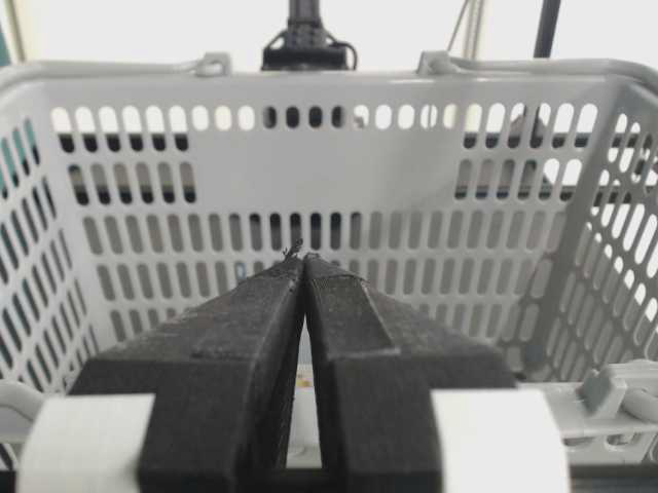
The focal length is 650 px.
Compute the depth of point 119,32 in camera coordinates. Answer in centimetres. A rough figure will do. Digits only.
117

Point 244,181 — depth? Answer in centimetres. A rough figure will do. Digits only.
43

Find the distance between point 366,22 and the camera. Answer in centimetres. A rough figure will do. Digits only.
116

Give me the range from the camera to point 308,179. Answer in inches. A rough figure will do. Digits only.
17

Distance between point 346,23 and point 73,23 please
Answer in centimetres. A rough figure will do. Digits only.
49

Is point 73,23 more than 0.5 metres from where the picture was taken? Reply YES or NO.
YES

